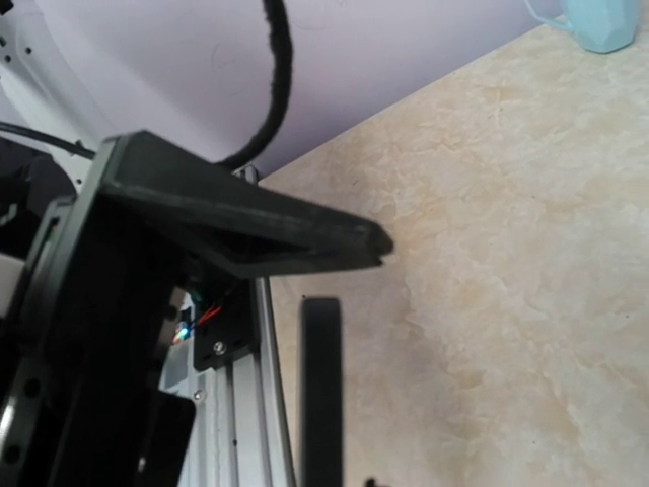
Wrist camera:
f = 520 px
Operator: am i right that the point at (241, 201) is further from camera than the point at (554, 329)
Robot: no
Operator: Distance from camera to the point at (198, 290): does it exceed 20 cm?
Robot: yes
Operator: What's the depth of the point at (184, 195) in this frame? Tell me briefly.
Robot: Relative to the camera, the point at (184, 195) sits at a depth of 13.3 cm.
